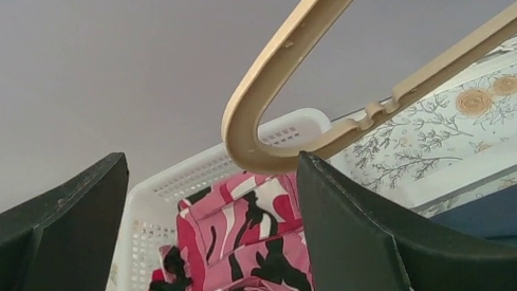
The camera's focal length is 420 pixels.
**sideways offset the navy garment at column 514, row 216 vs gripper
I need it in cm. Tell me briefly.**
30.0 cm right or so.

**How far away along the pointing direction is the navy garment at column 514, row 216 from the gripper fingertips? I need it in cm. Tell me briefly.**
Looks like 10.2 cm.

